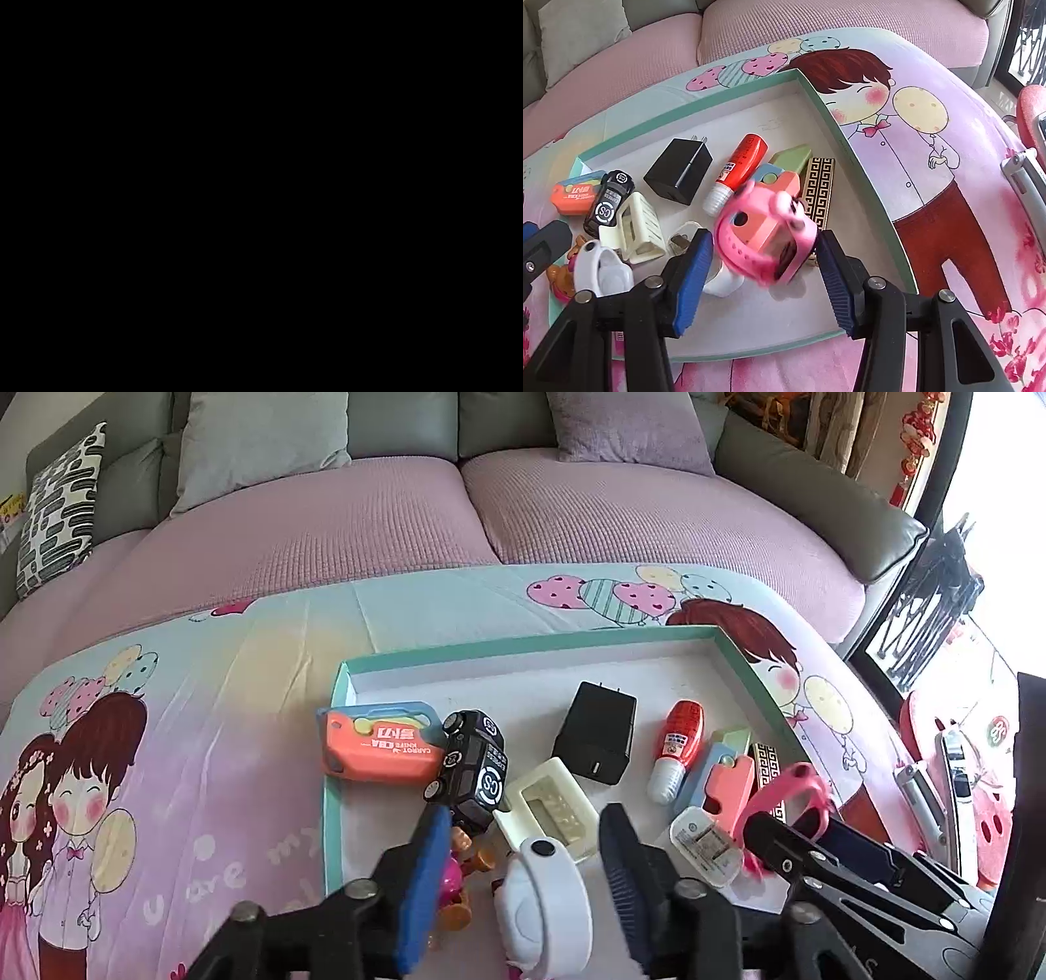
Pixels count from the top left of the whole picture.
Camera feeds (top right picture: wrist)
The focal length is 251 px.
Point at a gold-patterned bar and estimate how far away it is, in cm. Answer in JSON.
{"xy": [820, 190], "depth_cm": 17.0}
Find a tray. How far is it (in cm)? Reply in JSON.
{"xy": [852, 169], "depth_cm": 17.5}
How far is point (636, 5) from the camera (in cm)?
67.6
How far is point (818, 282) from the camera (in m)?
0.148
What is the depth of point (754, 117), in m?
0.252
